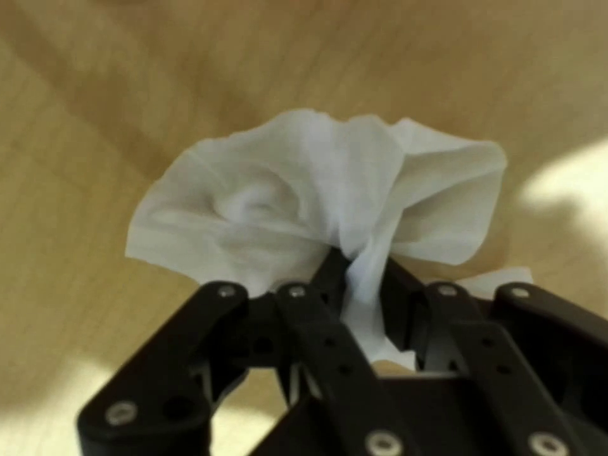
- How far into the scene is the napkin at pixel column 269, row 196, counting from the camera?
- 15.0 centimeters
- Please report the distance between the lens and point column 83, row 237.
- 16.5 centimeters
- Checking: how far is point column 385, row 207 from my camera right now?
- 14.7 centimeters
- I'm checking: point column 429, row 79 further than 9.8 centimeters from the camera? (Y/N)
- Y
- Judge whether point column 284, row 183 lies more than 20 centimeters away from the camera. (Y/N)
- N
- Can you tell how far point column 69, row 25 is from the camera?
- 12.7 centimeters
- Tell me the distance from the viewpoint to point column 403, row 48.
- 13.3 centimeters
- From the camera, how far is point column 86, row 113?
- 14.0 centimeters
